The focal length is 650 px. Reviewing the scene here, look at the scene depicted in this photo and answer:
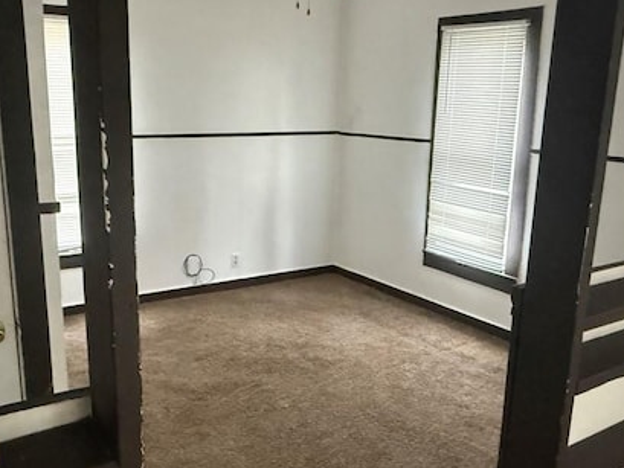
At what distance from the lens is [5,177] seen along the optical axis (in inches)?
70.8

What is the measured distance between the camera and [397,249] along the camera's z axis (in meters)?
4.99

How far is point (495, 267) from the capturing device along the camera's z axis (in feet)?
13.8

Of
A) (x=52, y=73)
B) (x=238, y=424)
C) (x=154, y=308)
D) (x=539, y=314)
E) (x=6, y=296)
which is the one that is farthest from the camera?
(x=154, y=308)

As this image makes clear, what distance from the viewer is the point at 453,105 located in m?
4.34

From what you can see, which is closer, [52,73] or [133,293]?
[133,293]

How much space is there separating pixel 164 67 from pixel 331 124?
148 cm

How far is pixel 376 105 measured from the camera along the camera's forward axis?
197 inches

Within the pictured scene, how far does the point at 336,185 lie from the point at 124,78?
4.56 m

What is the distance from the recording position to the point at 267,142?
511cm

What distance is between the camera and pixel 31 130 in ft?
6.00

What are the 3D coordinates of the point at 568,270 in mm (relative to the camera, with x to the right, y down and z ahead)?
(531, 76, 1319)

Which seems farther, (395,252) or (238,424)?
(395,252)

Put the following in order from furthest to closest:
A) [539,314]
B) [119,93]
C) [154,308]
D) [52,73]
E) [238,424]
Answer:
[154,308] > [52,73] > [238,424] > [539,314] > [119,93]

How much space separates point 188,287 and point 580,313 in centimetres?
395

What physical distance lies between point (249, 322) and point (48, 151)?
2663 mm

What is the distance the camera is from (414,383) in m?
3.57

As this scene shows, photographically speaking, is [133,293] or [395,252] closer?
[133,293]

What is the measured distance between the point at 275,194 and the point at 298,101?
76 centimetres

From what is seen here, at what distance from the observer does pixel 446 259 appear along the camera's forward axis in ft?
14.9

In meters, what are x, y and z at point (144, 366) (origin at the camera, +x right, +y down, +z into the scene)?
(-0.97, 0.77, 3.74)

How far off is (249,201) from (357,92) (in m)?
1.23

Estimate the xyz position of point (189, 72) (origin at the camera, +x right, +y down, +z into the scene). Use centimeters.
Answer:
(-87, -115, 467)
